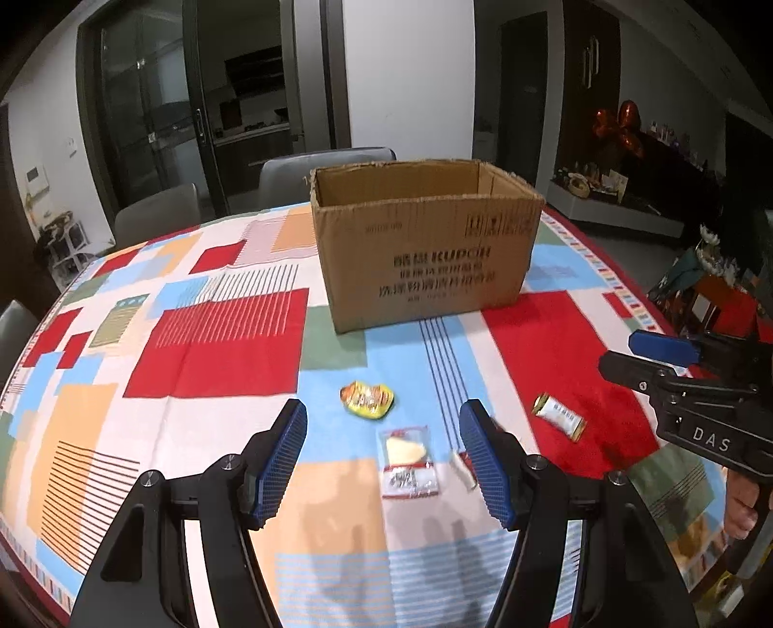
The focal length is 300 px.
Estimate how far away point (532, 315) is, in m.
0.347
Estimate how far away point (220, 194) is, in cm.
133.7
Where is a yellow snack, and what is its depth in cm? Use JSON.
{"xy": [368, 402], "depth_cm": 25.4}
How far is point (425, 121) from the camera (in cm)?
113.3
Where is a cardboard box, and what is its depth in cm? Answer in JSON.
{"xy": [414, 240], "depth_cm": 26.3}
